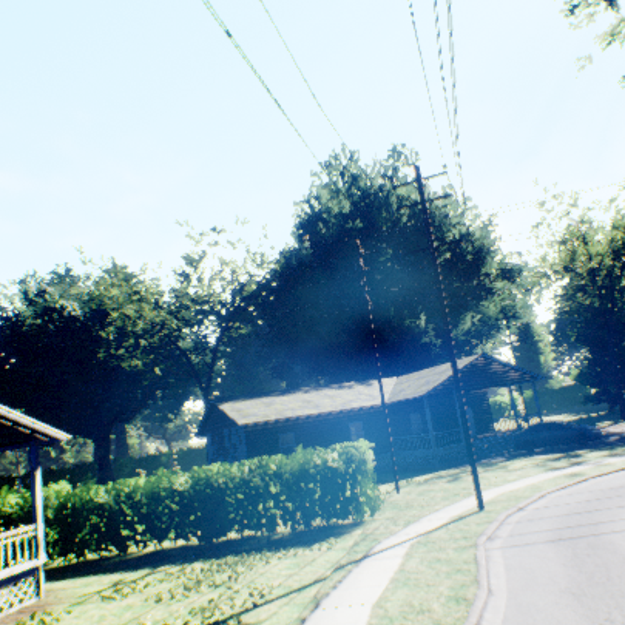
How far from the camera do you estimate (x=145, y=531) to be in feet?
60.6

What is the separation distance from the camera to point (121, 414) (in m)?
67.2

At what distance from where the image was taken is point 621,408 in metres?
38.3

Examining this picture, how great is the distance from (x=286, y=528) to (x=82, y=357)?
169 ft

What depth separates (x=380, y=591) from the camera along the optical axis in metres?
9.38

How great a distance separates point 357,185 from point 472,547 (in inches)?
1609

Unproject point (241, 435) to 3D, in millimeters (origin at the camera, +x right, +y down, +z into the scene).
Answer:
(-4145, 7657, 30754)

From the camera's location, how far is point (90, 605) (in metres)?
13.0

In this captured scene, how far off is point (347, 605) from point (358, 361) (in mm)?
40239

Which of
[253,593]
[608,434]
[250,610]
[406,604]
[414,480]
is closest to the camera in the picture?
[406,604]

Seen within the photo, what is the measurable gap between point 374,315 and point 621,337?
28693 mm

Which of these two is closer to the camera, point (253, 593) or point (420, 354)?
point (253, 593)

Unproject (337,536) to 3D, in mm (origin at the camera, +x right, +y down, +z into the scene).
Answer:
(861, 7202, 15489)

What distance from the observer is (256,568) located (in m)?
13.3

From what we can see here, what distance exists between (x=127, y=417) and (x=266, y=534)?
56.3 metres

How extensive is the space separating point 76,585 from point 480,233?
179ft

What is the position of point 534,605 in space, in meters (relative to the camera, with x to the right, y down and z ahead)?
(3.66, 4.84, 7.47)

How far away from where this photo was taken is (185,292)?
154 ft

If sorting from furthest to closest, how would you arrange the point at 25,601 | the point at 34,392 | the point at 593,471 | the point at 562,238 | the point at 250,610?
the point at 34,392, the point at 562,238, the point at 593,471, the point at 25,601, the point at 250,610

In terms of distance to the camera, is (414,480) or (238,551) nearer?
(238,551)

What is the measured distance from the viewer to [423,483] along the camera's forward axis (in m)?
22.7

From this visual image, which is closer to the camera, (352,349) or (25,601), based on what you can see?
(25,601)

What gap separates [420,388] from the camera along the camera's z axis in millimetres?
31589
